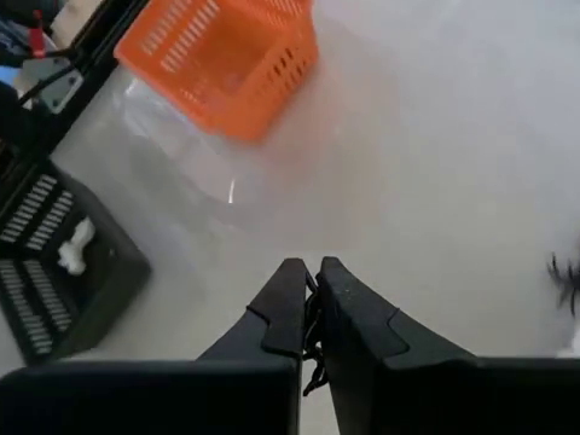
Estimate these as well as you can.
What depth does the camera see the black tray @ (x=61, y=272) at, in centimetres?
36.0 centimetres
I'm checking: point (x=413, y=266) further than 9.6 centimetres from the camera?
yes
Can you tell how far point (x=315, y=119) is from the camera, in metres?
0.291 metres
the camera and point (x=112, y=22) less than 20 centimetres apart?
no
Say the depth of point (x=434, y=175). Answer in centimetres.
24.3 centimetres
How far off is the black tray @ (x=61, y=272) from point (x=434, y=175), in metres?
0.333 metres
